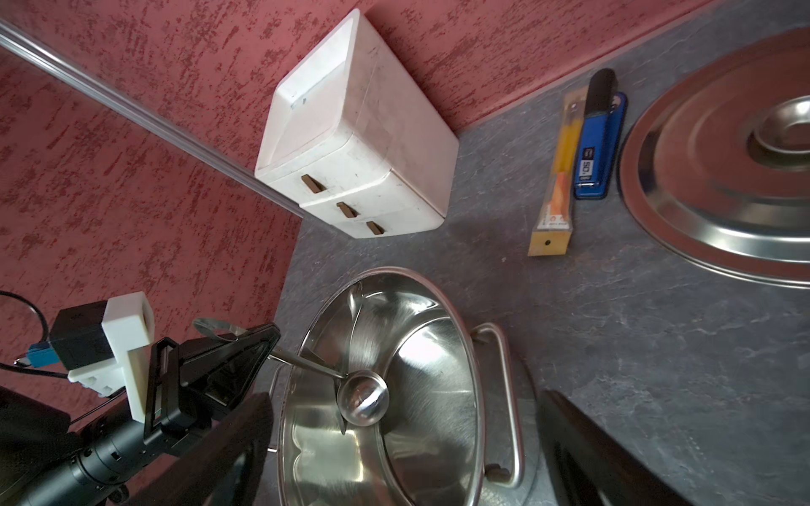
Calculate the end-effector-frame translation, excluding approach, that aligns the gripper with the white box at (355,127). Tell me briefly. 6.2cm to the left and 5.3cm up, roughly.
For the next grasp on the steel pot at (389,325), shift left or shift right? Answer in a sentence. I'd say left.
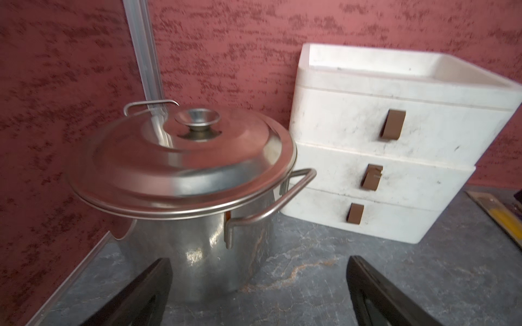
Calculate the end-effector-frame translation, excluding approach, that aligns the gripper with the lid. Tell me briefly. 7.9cm to the left and 0.8cm up, roughly.
For the next grasp on the handle at (245,221), shift left or shift right? Answer in a sentence. I'd say left.
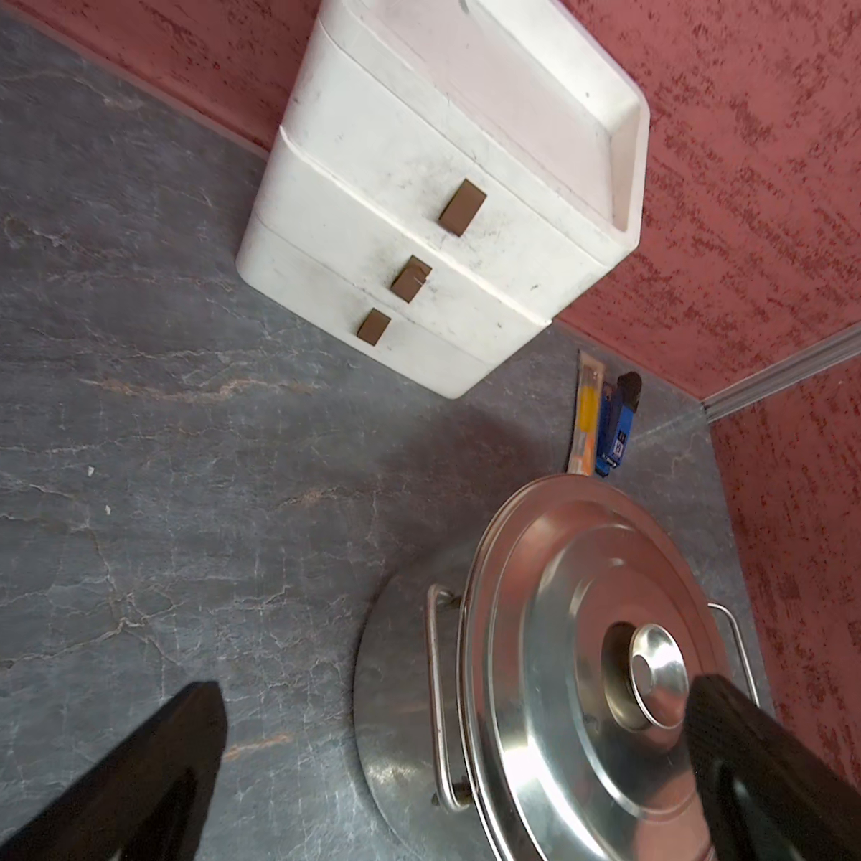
Calculate the end-effector-frame translation, excluding approach, that aligns the gripper with the handle at (453,793). Tell me briefly. 0.1cm to the left and 19.0cm down, roughly.
For the next grasp on the lid at (587,626), shift left or shift right? Answer in a sentence. I'd say right.
